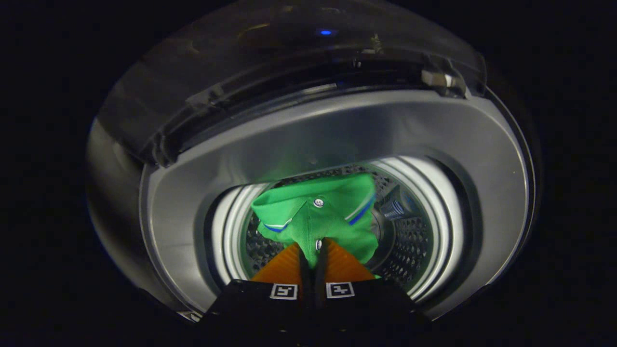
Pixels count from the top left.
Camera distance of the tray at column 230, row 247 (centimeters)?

no tray visible

